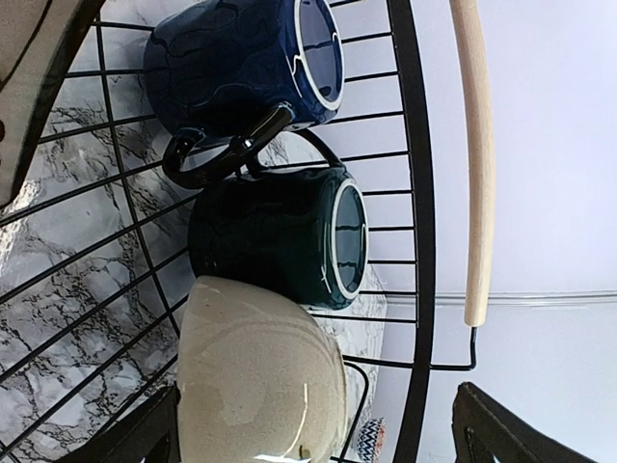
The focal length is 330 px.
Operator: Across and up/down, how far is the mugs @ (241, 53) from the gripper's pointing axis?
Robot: Left by 0.03 metres / up by 0.11 metres
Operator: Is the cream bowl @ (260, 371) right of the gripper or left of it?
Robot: Left
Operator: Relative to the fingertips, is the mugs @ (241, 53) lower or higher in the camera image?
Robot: Higher
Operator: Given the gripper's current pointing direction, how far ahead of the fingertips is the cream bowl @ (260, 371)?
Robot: Approximately 0.02 metres
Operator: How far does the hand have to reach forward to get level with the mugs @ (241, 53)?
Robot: Approximately 0.08 metres
